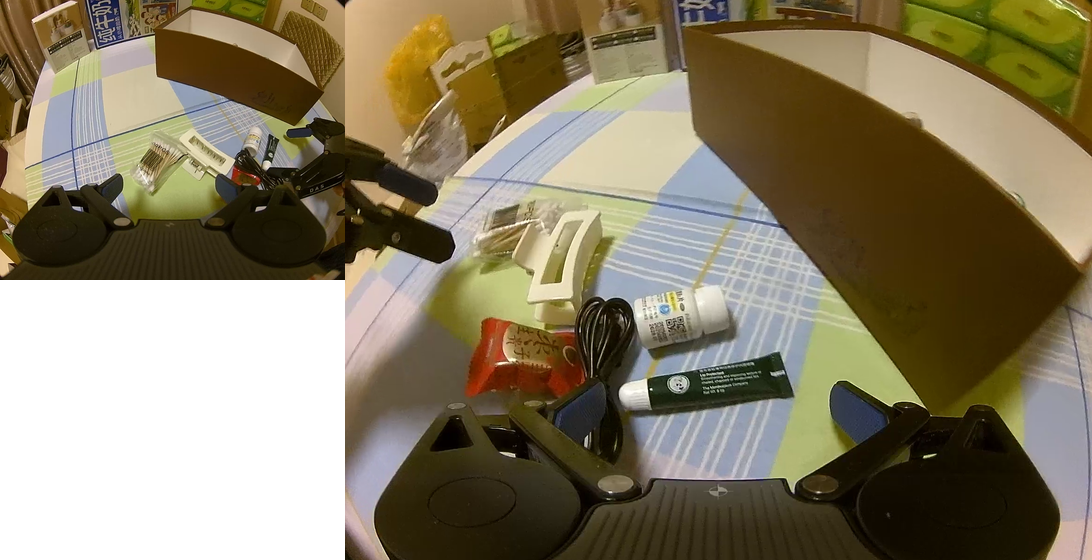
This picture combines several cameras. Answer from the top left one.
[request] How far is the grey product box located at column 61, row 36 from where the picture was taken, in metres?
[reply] approximately 0.302 m
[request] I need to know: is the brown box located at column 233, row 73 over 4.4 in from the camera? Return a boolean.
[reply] true
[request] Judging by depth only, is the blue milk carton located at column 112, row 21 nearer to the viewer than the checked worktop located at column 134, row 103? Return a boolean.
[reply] false
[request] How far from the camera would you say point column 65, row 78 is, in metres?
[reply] approximately 0.352 m
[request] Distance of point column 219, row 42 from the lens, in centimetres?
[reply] approximately 22.2 cm
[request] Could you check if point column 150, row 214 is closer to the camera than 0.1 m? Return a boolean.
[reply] false
